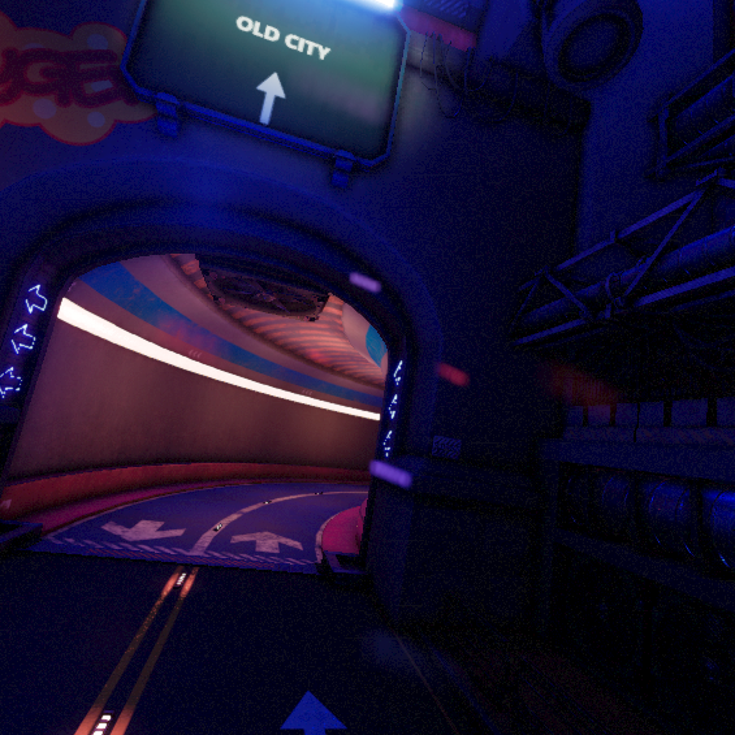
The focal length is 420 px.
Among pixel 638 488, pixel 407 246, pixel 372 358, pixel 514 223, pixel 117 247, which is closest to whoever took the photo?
pixel 638 488

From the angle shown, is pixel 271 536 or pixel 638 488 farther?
pixel 271 536

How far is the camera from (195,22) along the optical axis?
1212 cm

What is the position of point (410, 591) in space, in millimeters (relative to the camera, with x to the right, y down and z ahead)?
(1209, 6220, 11605)

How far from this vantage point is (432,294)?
13.5 metres

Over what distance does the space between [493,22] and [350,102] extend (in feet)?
27.0

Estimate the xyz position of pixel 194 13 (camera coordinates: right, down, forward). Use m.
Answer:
(-5.02, -10.31, 12.15)

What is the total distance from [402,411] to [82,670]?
10.8 metres

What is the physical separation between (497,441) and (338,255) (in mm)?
8724

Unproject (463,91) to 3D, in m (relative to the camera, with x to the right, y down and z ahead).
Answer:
(3.35, -9.54, 14.25)

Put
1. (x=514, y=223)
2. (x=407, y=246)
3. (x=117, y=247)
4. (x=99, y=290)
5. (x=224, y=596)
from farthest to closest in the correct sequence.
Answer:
(x=99, y=290) > (x=117, y=247) > (x=514, y=223) > (x=407, y=246) > (x=224, y=596)

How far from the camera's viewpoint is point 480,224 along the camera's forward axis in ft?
46.8

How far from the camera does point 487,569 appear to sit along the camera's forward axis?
12.2m

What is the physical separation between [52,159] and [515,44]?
1491 cm

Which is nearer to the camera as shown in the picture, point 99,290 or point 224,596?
point 224,596

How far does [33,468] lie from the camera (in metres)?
17.2

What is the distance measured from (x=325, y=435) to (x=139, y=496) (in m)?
25.6

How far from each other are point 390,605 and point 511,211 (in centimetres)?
1344

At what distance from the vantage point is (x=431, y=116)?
14370 millimetres

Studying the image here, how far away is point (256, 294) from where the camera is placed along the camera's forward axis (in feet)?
67.3

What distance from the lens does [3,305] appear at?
12.8 meters

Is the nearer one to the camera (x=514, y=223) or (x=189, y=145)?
(x=189, y=145)

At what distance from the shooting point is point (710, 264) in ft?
25.5
